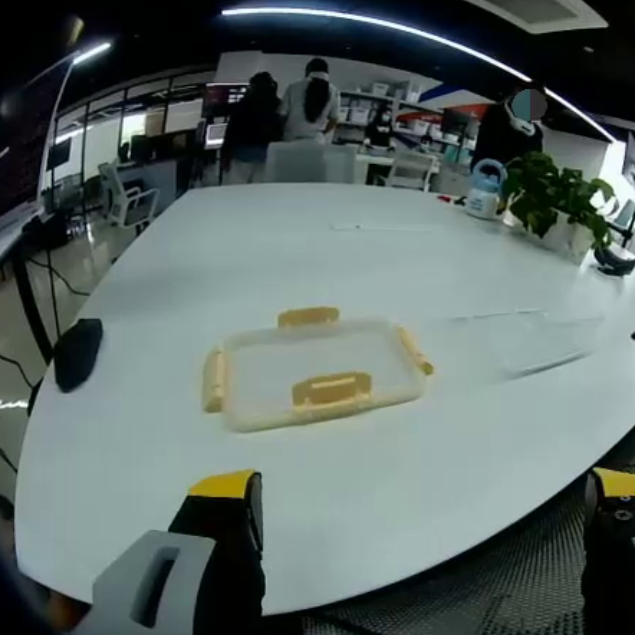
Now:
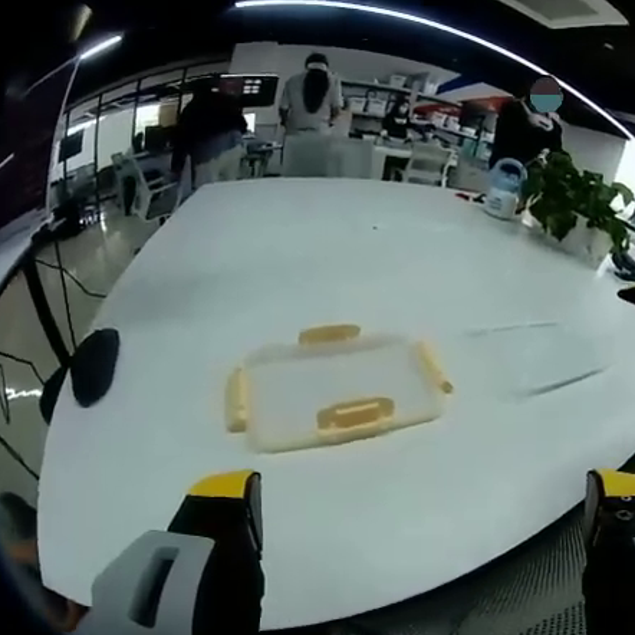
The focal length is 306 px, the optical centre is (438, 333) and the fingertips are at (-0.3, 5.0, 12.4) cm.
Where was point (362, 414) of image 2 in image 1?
[339, 389]
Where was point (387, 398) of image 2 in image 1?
[364, 373]
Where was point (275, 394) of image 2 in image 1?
[253, 374]
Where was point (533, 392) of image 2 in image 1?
[517, 375]
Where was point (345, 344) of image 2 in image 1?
[325, 326]
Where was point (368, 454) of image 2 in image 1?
[347, 433]
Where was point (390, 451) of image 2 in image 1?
[369, 431]
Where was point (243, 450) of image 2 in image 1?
[219, 430]
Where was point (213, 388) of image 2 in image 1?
[191, 370]
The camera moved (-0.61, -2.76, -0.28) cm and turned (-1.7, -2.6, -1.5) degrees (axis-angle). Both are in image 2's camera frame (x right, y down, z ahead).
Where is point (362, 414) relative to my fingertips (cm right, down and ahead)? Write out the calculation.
Same point in image 1: (339, 389)
Lens distortion: small
Corrected for the turn = (339, 389) rotated by (1.7, 2.6, 1.5) degrees = (353, 377)
Shift in y = 377 - 414 = -37 px
Pixels from centre = 377 - 333 = 44 px
Depth = (focal length * move down - pixels from centre * move ahead) / shift = (306 * (-2.76) - 44 * (-0.28)) / (-37) = (-844.56 - (-12.32)) / (-37) = -832.24 / (-37) = 22.5 cm
Right of the camera: about -5.8 cm
Down from the camera: about 6.2 cm
Offset = (right, down, depth) - fingertips = (-5.8, 6.2, 22.5) - (-0.3, 5.0, 12.4) = (-5.5, 1.2, 10.1) cm
Is that point where the fingertips would close? no
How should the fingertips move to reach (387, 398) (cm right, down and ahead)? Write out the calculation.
Same point in image 1: (364, 373)
Lens distortion: small
Corrected for the turn = (364, 373) rotated by (1.7, 2.6, 1.5) degrees = (378, 362)
Shift in y = 362 - 398 = -36 px
Pixels from centre = 362 - 333 = 29 px
Depth = (focal length * move down - pixels from centre * move ahead) / shift = (306 * (-2.76) - 29 * (-0.28)) / (-36) = (-844.56 - (-8.12)) / (-36) = -836.44 / (-36) = 23.2 cm
Right of the camera: about -4.0 cm
Down from the camera: about 5.0 cm
Offset = (right, down, depth) - fingertips = (-4.0, 5.0, 23.2) - (-0.3, 5.0, 12.4) = (-3.7, 0.0, 10.8) cm
Is that point where the fingertips would close? no
